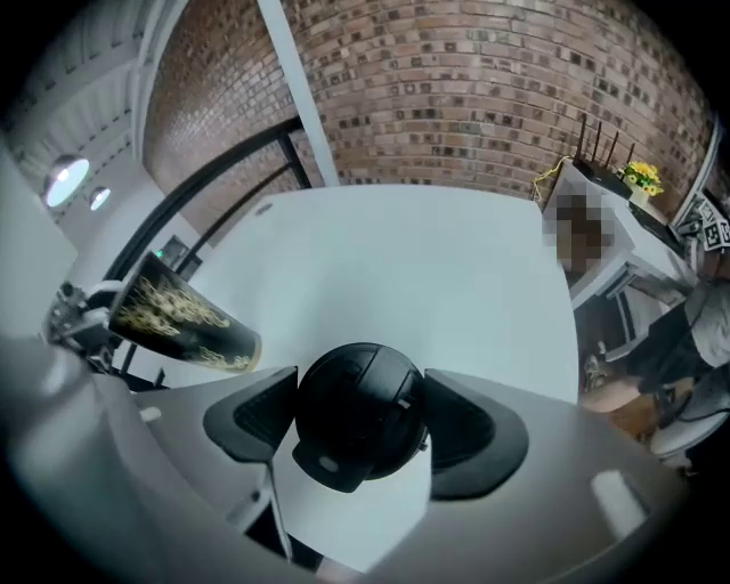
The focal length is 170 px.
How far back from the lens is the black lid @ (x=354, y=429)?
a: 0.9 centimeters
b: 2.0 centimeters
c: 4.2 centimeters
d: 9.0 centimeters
d
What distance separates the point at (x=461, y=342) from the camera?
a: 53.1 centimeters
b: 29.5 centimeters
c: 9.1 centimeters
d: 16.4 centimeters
d
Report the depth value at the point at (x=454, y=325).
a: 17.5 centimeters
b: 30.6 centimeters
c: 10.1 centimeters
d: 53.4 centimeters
a
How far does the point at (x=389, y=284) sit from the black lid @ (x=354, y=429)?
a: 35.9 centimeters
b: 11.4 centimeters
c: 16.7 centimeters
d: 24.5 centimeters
c
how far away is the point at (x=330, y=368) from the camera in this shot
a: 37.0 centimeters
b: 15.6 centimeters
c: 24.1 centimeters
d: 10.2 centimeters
d
